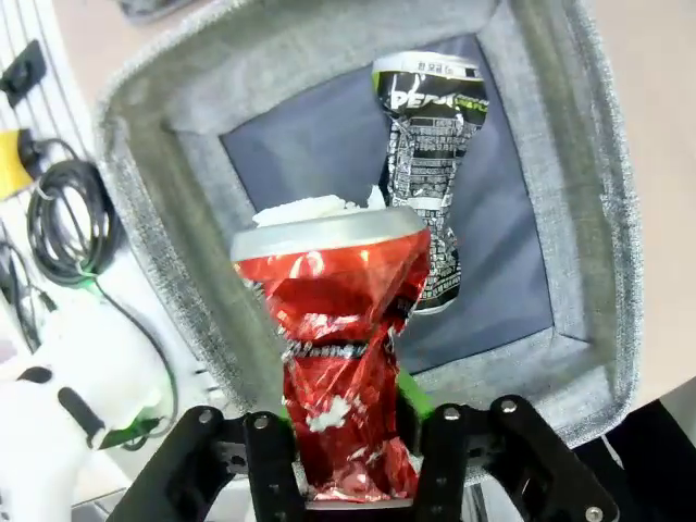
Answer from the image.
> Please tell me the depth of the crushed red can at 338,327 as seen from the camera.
9.7 centimetres
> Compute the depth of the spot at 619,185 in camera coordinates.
15.0 centimetres
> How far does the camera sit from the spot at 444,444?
9.1 centimetres
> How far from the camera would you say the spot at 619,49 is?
18.7 centimetres
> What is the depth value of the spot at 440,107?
16.5 centimetres
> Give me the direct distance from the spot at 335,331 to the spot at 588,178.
17.4 centimetres
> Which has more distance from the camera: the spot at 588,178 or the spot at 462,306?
the spot at 462,306
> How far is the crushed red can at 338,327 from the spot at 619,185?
14.9 centimetres
